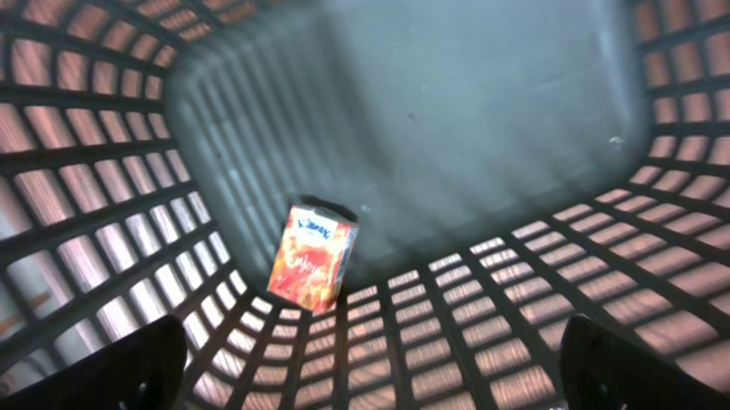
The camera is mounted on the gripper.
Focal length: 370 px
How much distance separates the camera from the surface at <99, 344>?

17.3 cm

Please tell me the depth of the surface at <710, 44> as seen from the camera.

23.0 cm

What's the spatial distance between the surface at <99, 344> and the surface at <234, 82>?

20.3 cm

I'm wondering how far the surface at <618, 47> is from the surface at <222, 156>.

32.4 cm

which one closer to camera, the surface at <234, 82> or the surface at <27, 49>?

The surface at <27, 49>

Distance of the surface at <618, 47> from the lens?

28.5 cm

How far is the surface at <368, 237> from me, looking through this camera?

31.7 cm

